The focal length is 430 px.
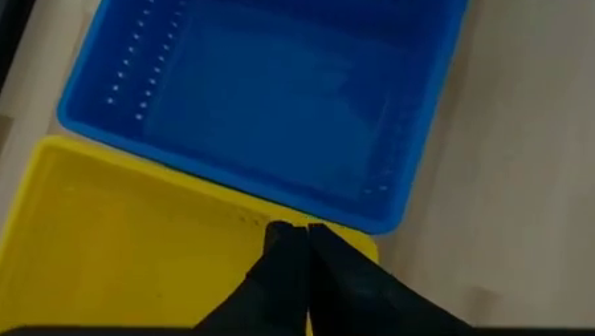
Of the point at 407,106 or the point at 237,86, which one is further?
the point at 237,86

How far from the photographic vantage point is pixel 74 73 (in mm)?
187

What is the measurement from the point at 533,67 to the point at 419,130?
117 millimetres

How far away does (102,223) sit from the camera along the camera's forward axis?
0.750 feet

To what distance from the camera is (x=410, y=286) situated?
0.754ft

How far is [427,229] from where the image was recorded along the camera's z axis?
234 mm

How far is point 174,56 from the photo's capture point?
249 mm

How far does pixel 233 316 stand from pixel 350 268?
2.7 cm

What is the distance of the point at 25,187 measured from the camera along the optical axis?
0.583 feet

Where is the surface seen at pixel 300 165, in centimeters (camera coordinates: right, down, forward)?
(0.1, -0.1, 23.5)

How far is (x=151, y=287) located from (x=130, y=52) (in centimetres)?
12.5

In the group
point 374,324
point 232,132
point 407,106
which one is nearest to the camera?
point 374,324

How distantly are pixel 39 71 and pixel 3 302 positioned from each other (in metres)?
0.157

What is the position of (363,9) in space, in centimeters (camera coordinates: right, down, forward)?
(3.4, -8.1, 22.3)

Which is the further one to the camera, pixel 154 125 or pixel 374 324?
pixel 154 125

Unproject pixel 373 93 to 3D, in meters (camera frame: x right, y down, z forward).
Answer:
(0.041, -0.041, 0.239)

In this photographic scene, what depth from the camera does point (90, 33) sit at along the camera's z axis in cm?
18.9

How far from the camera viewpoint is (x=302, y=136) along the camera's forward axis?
0.783ft

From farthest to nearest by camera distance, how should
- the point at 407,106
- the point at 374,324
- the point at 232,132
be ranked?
the point at 232,132 > the point at 407,106 > the point at 374,324

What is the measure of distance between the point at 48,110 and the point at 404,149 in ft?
0.729

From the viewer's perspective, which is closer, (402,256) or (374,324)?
(374,324)

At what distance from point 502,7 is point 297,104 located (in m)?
0.130

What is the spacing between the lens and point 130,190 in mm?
232
